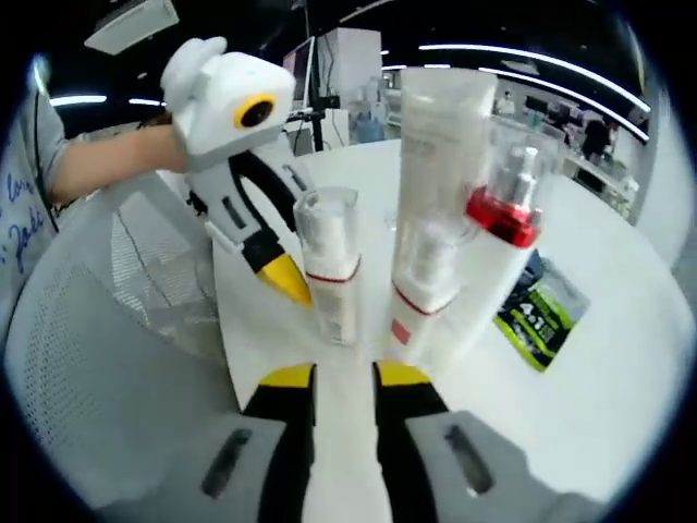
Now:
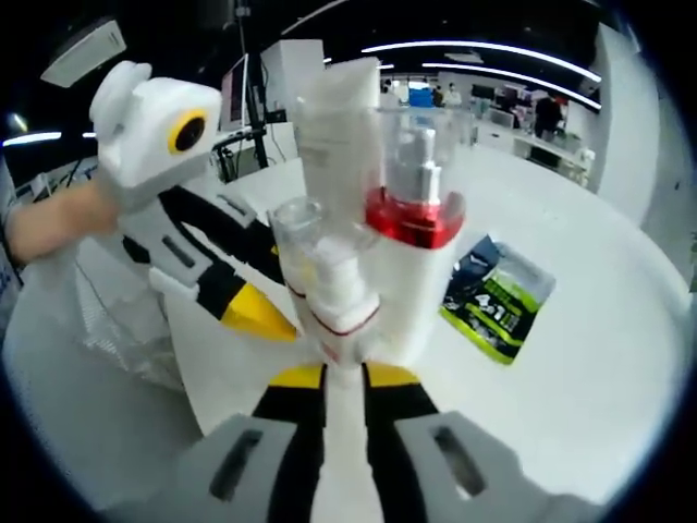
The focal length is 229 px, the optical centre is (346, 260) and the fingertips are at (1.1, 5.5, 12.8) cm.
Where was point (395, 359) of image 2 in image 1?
[454, 348]
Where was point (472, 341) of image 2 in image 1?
[513, 344]
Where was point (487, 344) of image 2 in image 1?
[526, 350]
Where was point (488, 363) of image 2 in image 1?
[524, 367]
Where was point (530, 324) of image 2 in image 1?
[564, 339]
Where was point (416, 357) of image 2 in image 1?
[467, 351]
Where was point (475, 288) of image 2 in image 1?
[521, 296]
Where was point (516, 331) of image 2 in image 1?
[551, 343]
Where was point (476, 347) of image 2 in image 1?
[516, 350]
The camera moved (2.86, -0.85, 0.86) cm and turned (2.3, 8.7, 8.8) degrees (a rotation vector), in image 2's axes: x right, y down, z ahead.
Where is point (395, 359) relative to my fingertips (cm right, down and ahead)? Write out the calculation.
Same point in image 1: (454, 348)
Lens distortion: too large to triangulate
Estimated depth ≈ 13.4 cm
Right of the camera ≈ 3.2 cm
Down from the camera ≈ 6.3 cm
From the fingertips = (right, down, depth) - fingertips = (3.2, 6.3, 13.4) - (1.1, 5.5, 12.8) = (2.1, 0.8, 0.6) cm
If I closed now, would that point be between the fingertips? maybe
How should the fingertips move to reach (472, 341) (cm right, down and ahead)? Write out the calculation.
Same point in image 1: (513, 344)
Lens distortion: too large to triangulate
Estimated depth ≈ 16.5 cm
Right of the camera ≈ 10.7 cm
Down from the camera ≈ 6.9 cm
From the fingertips = (right, down, depth) - fingertips = (10.7, 6.9, 16.5) - (1.1, 5.5, 12.8) = (9.6, 1.4, 3.7) cm
If I closed now, would that point be between the fingertips? no
